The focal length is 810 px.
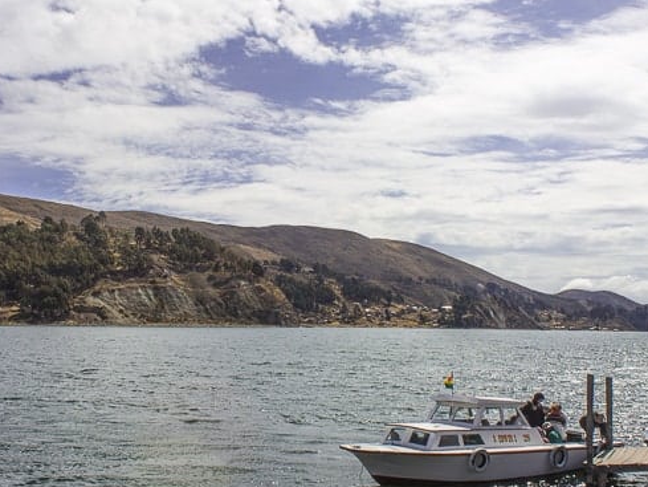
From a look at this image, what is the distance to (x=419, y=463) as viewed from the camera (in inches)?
1380

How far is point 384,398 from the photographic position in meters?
73.8

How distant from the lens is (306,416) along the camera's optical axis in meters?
59.5

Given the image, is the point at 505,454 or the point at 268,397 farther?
the point at 268,397

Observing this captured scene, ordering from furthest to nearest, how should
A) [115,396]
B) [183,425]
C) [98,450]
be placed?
[115,396] → [183,425] → [98,450]

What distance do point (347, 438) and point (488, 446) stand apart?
1364cm

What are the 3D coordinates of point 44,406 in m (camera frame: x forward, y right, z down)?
(59.92, -20.84, 12.18)

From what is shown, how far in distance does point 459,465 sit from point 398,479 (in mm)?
2752

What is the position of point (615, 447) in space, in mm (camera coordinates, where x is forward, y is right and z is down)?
(41611, 14548, 10215)

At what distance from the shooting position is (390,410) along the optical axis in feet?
212

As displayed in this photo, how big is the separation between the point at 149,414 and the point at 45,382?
25060mm

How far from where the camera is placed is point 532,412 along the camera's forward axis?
40.9 meters

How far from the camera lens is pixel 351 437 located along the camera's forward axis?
4990 cm

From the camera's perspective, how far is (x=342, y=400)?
70911 millimetres

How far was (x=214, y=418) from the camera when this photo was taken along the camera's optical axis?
56677 mm

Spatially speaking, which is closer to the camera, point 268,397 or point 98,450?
point 98,450

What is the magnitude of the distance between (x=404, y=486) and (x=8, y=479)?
17.2 meters

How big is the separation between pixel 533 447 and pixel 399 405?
30796 millimetres

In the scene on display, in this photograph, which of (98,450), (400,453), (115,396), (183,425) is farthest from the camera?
(115,396)

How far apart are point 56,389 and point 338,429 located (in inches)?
1238

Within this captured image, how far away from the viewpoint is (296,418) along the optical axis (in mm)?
57956

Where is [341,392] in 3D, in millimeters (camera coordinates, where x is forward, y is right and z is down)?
(77992, 1611, 14177)

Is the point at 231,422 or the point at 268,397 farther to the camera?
the point at 268,397
